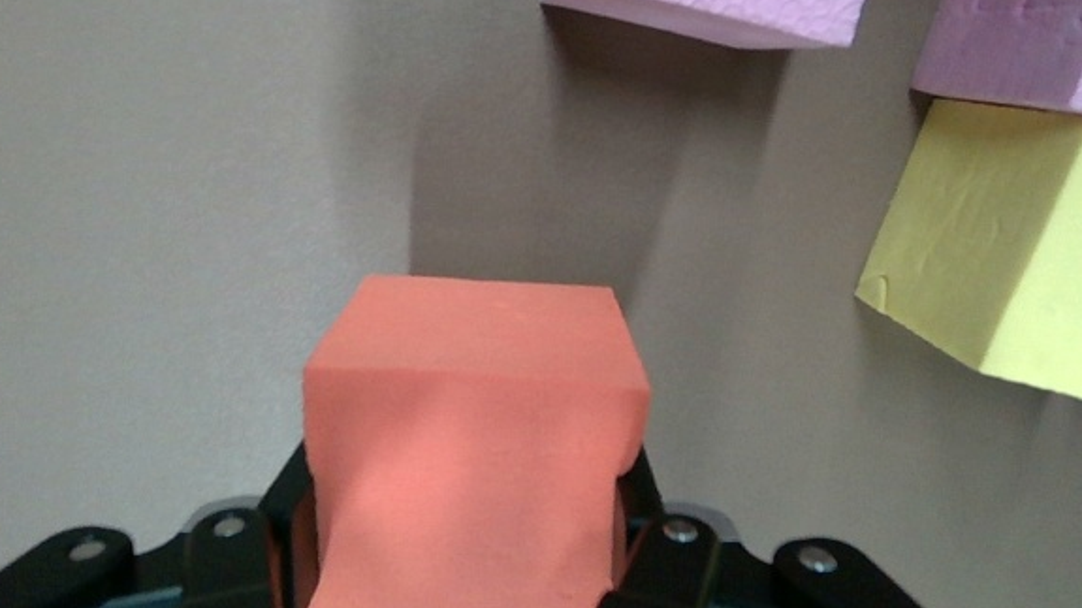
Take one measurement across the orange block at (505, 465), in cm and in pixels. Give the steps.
Actual span ~ 5.8 cm
Edge pixels: (308, 464), (626, 466)
Span in the image = sqrt((626 - 308)**2 + (466 - 464)**2) = 318 px
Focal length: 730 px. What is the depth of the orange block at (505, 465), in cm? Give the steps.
Distance from the camera = focal length * actual span / span in the image = 730 * 5.8 / 318 = 13.3 cm
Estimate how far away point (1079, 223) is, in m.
0.162
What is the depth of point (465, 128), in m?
0.209
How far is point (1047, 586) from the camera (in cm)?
25.6
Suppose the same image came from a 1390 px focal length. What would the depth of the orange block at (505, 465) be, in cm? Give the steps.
Distance from the camera = focal length * actual span / span in the image = 1390 * 5.8 / 318 = 25.4 cm
